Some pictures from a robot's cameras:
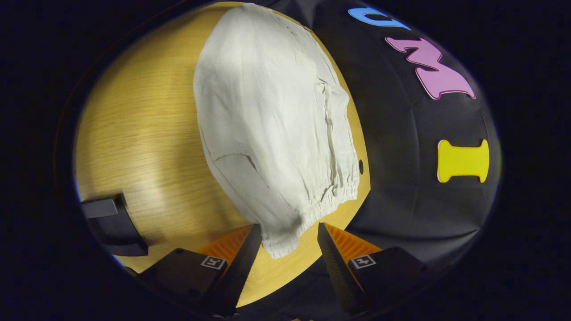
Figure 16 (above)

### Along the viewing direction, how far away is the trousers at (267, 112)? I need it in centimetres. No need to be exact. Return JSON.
{"estimate_cm": 15}

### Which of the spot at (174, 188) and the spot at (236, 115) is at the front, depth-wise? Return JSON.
{"estimate": "spot at (174, 188)"}

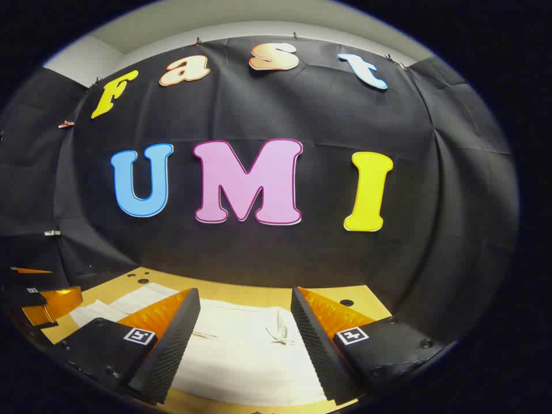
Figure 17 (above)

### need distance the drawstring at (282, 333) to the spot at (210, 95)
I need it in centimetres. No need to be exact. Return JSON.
{"estimate_cm": 87}

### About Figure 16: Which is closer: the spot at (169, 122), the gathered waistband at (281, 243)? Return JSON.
{"estimate": "spot at (169, 122)"}

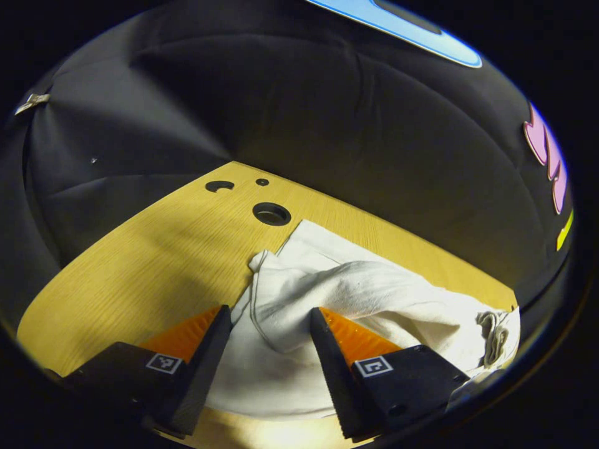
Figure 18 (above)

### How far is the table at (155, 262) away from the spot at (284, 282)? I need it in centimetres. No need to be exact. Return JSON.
{"estimate_cm": 12}

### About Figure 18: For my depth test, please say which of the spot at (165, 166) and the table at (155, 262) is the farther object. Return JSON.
{"estimate": "spot at (165, 166)"}

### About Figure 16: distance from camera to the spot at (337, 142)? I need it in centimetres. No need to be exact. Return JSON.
{"estimate_cm": 27}

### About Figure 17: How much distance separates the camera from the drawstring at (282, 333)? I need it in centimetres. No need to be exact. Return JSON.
{"estimate_cm": 37}

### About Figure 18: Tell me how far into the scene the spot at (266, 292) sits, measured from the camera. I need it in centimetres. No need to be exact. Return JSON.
{"estimate_cm": 16}

